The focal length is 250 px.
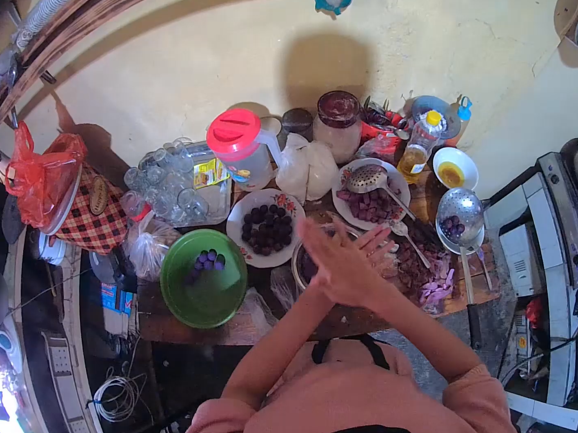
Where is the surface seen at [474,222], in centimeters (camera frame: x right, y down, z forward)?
(50.1, 1.7, 54.7)

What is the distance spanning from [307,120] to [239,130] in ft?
0.72

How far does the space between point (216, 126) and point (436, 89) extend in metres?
0.59

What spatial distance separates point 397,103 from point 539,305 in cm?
156.5

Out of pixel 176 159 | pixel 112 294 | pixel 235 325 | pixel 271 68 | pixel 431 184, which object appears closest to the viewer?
pixel 271 68

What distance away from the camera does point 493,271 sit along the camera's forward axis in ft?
1.77

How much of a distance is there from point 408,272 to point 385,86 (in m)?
0.49

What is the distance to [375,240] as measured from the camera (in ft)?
1.37

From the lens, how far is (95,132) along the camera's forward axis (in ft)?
3.08

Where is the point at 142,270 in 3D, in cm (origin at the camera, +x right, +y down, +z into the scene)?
(-43.1, 15.4, 62.8)

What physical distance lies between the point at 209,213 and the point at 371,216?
45.0 cm

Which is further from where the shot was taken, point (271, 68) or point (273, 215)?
point (273, 215)

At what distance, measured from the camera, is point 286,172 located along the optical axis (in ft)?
1.96

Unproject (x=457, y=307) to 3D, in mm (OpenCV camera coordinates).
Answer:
(445, 253, 534)

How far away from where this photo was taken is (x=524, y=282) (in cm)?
101.6

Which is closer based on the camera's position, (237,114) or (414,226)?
(237,114)

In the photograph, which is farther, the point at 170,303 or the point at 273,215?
the point at 273,215

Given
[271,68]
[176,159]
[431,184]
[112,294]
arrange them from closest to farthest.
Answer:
[271,68], [431,184], [176,159], [112,294]

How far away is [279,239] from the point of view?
0.64 metres

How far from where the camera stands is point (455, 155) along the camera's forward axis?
23.94 inches

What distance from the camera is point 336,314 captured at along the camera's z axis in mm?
584

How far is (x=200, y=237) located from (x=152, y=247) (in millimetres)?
143

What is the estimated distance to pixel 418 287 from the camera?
0.55 metres
